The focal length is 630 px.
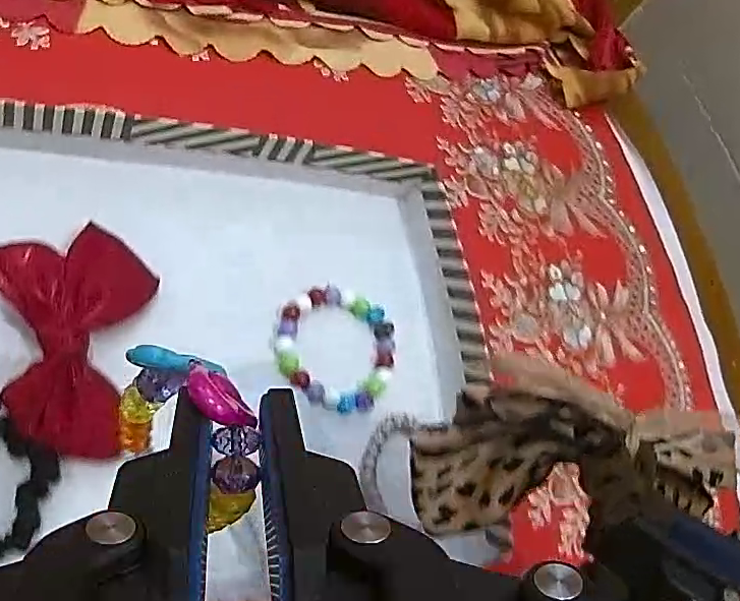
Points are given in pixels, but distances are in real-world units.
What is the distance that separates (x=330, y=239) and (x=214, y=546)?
0.180 meters

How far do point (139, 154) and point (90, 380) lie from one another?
0.424 ft

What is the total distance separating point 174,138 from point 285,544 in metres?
0.264

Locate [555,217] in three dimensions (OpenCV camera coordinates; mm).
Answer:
(148, -63, 479)

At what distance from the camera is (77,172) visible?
29.4 centimetres

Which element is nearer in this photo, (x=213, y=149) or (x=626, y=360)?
(x=213, y=149)

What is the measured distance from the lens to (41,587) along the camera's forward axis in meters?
0.062

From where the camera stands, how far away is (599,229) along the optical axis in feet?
1.653

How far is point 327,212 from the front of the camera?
0.361 m

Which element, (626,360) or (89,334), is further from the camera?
(626,360)

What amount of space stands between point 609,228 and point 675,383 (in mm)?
142

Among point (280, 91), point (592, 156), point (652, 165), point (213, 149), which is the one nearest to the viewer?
point (213, 149)

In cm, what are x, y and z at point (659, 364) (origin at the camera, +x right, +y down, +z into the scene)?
(23.9, 5.4, 47.5)

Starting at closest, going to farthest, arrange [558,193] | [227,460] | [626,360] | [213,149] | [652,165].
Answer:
[227,460], [213,149], [626,360], [558,193], [652,165]

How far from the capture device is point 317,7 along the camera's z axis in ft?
1.441

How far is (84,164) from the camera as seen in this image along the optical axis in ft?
0.975

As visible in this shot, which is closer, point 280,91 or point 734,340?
point 280,91

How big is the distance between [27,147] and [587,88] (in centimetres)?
50.0

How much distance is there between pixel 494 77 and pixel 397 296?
268 millimetres

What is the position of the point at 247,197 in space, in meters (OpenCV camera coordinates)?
(-0.067, -0.057, 0.338)

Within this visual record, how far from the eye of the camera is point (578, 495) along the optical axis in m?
0.379

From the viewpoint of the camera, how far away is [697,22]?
772 millimetres

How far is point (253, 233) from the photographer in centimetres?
33.1
